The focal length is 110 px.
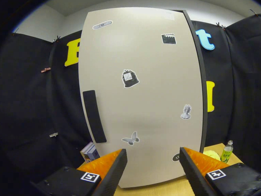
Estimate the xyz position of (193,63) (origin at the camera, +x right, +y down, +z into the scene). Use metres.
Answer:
(0.173, -0.117, 0.270)

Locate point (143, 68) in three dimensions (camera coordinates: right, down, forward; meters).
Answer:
(0.029, -0.084, 0.264)

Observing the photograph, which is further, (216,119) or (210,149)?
(216,119)

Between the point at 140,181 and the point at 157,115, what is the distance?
297 millimetres

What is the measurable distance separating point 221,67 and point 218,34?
0.389 metres

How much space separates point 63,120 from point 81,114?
19.7 cm

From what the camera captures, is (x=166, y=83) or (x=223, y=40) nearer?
(x=166, y=83)

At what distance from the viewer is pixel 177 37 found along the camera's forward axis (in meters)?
0.261

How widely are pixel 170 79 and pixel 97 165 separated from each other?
262 mm

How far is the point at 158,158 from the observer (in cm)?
28.9

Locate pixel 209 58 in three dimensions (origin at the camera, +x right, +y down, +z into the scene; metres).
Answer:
(0.607, -0.386, 0.681)

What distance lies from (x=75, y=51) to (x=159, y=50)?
31.66 inches

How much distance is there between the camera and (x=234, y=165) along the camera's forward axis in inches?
1.78

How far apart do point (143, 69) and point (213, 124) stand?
898 millimetres

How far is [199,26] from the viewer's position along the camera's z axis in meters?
0.651

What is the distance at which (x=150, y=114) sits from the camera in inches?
10.84

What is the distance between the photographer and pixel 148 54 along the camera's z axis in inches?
10.32

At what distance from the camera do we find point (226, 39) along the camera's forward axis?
606 mm

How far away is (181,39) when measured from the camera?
0.262 metres

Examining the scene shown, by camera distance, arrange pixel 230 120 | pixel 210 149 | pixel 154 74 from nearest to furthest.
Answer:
pixel 154 74 < pixel 210 149 < pixel 230 120

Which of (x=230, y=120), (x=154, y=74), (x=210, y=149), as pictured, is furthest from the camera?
(x=230, y=120)

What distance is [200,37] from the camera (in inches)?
25.90

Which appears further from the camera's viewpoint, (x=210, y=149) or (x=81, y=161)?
(x=81, y=161)
